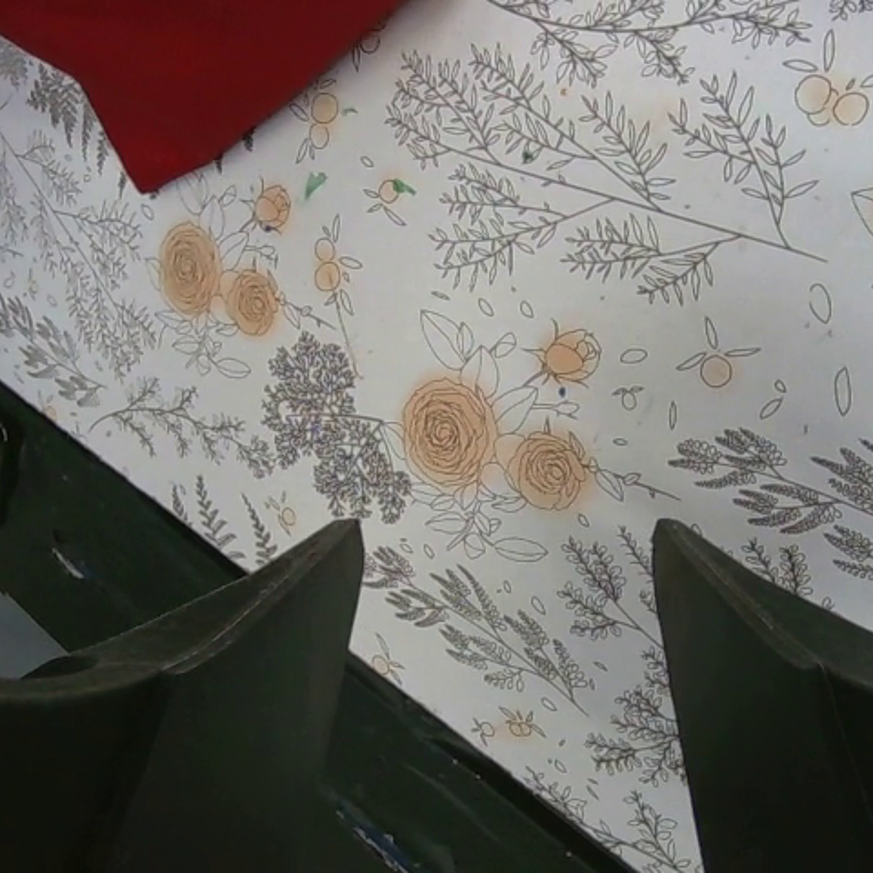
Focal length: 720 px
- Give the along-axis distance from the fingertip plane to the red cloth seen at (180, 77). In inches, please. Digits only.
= 7.2
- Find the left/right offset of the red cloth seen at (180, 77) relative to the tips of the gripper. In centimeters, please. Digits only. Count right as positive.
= -11.8
